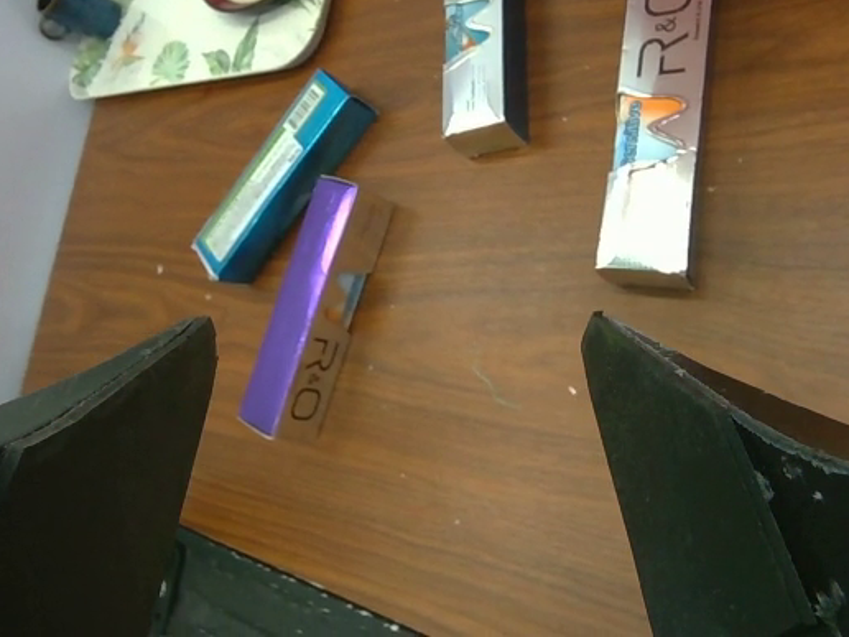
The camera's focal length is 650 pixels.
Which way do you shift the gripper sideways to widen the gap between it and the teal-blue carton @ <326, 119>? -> right
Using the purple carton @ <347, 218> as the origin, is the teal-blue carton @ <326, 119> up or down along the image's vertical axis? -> up
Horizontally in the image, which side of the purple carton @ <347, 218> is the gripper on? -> right
